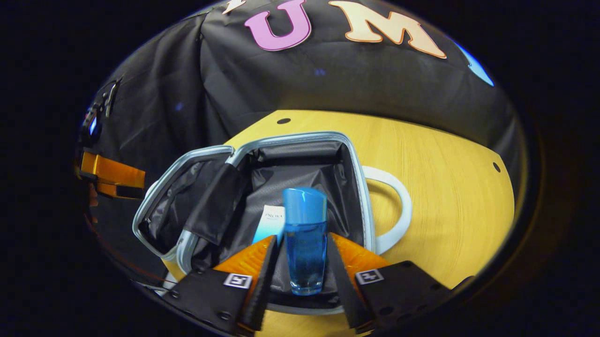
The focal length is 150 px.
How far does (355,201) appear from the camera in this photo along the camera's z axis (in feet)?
0.657

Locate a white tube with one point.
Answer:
(270, 225)

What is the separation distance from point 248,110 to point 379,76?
669 mm

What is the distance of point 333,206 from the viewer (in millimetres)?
250

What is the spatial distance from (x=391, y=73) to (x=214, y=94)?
0.892m

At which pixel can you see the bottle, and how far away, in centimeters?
(305, 238), 12.0 centimeters

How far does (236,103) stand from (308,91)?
16.99 inches

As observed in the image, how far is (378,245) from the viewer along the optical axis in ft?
0.474

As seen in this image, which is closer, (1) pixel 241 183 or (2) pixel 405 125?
(1) pixel 241 183

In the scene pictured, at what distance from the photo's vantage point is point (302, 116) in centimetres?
60.5

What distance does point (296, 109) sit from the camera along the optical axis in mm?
647

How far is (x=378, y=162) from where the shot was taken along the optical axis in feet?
1.103

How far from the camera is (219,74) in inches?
21.88

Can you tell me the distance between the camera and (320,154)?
1.053 feet

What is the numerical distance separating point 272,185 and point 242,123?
68.9 cm

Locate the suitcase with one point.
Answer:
[356, 187]

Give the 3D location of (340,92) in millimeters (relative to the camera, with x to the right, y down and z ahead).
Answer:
(156, -353, 489)

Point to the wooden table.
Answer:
(446, 178)

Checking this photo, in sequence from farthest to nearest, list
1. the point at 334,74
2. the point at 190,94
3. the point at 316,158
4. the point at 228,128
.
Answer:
1. the point at 228,128
2. the point at 190,94
3. the point at 334,74
4. the point at 316,158

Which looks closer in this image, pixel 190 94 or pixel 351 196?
pixel 351 196

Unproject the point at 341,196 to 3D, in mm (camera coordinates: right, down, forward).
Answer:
(74, 48, 261)
